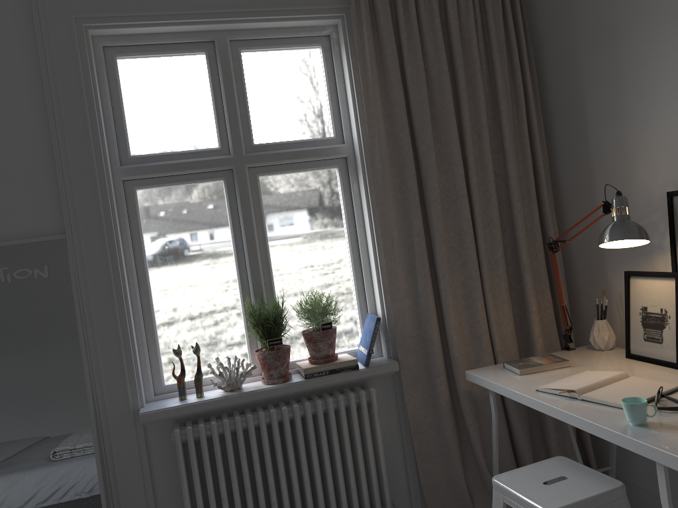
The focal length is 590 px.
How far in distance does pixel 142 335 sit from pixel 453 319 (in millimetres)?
1307

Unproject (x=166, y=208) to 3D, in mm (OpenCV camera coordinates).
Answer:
(-738, -188, 2512)

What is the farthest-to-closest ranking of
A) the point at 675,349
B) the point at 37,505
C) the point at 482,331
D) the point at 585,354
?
the point at 482,331 → the point at 585,354 → the point at 37,505 → the point at 675,349

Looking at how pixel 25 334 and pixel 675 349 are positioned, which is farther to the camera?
pixel 25 334

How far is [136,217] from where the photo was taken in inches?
96.8

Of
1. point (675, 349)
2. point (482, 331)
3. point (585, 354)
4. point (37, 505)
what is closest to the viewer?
point (675, 349)

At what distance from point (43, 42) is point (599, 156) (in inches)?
89.4

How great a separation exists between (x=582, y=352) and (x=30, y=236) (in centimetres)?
226

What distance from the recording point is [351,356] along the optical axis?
2572 millimetres

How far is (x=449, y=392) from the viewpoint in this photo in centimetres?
255

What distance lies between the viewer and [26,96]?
227 cm

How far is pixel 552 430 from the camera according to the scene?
101 inches

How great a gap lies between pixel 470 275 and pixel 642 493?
1.16 metres

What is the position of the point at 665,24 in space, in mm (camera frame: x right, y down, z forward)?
(1133, -792, 2041)

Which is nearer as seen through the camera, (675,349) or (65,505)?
(675,349)

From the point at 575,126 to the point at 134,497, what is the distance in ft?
7.89

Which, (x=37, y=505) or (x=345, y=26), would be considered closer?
(x=37, y=505)

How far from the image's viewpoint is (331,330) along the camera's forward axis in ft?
8.20

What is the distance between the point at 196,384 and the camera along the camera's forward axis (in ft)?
7.85

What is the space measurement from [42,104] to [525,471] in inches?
87.9

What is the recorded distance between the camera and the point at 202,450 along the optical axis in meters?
2.29

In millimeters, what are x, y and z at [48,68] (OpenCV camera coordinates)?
(-1121, -709, 2267)

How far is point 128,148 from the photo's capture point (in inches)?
96.8
